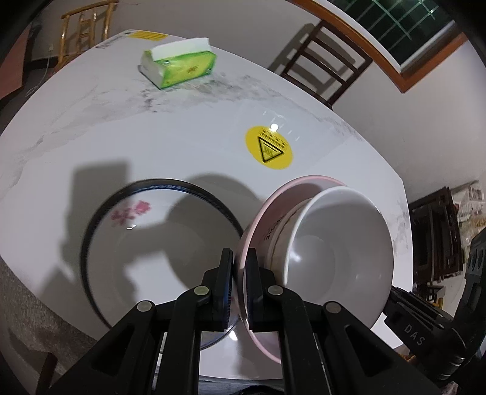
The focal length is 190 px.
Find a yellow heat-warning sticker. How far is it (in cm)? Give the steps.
Pixel: (269, 147)
Edges: (246, 132), (291, 162)
Size in pixels = sqrt((291 - 246)^2 + (162 - 132)^2) = 54 px
True size: about 9.8 cm
Depth = focal length * true size / size in pixels = 190 * 9.8 / 54 = 34.5 cm
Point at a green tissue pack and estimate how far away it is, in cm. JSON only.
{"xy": [176, 62], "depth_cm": 25.2}
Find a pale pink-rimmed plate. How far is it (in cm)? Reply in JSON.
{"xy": [299, 190], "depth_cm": 13.3}
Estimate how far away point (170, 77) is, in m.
0.266
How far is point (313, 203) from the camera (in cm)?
10.6
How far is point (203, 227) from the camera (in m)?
0.214
